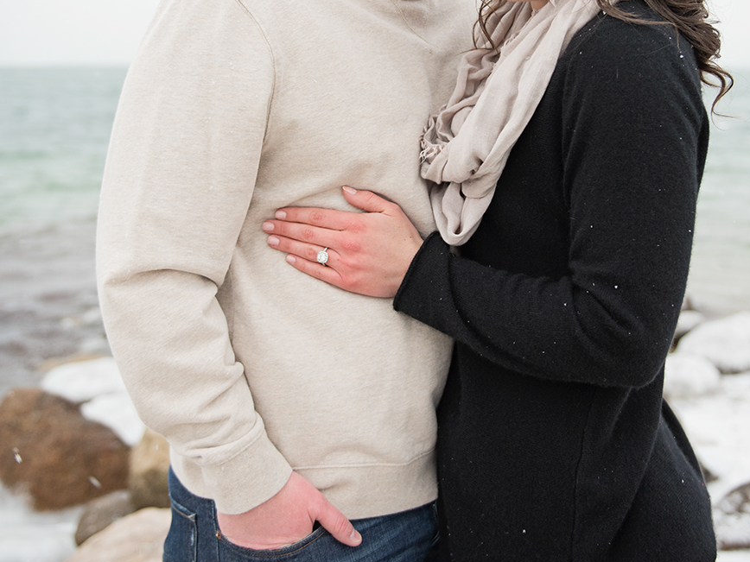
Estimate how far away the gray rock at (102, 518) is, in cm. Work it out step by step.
Opposite edges: (74, 532), (130, 497)
True span ≈ 32.5 cm
Span in pixels = √((130 − 74)² + (532 − 497)²) = 66 px
Focal length ≈ 720 px
Depth = focal length × true span ÷ span in pixels = 720 × 32.5 ÷ 66 = 354.5 cm
